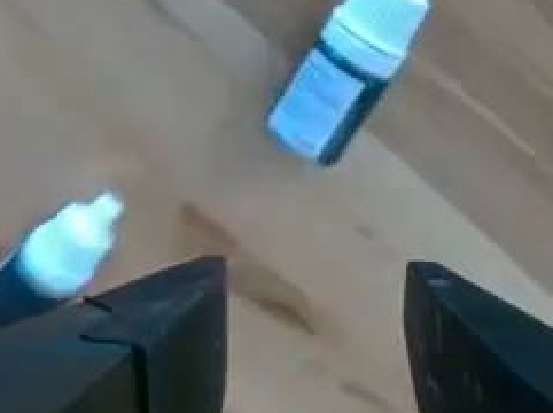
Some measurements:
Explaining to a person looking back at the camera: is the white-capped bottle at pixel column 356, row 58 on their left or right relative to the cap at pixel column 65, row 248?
left
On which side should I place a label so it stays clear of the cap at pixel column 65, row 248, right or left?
right
